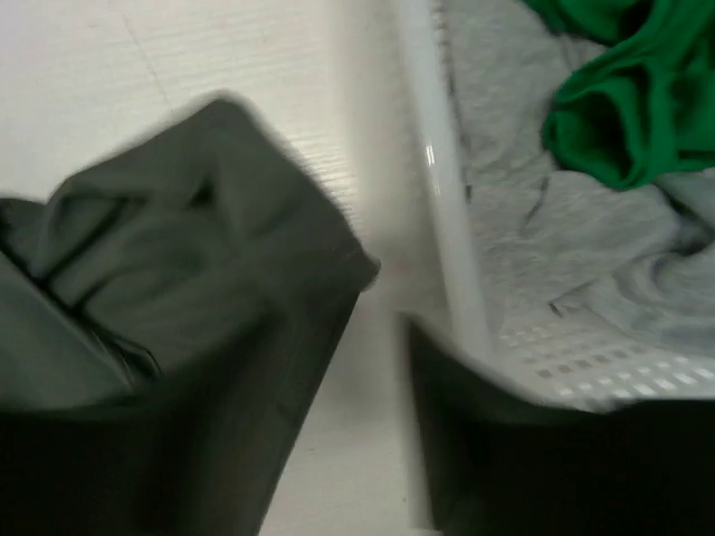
Query: I'm wondering how far pixel (297, 265) is from pixel (173, 200).
(1) 2 cm (2) 7 cm (3) 4 cm (4) 1 cm
Result: (2) 7 cm
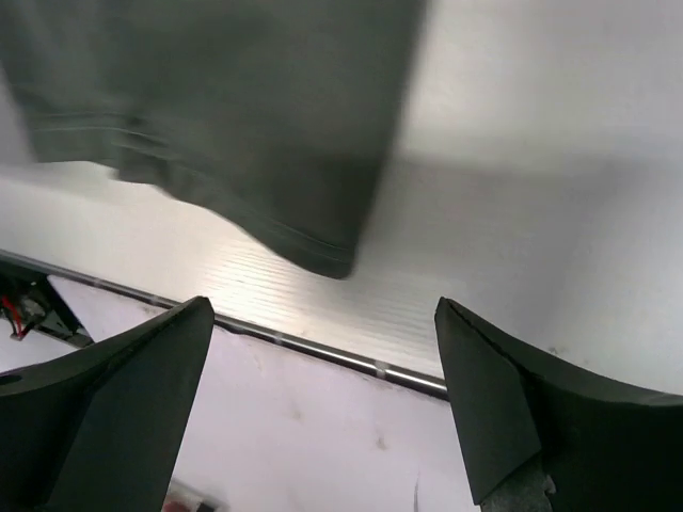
Query: I'm wondering how far pixel (127, 138) is from pixel (482, 110).
(1) 9 cm (2) 15 cm
Result: (2) 15 cm
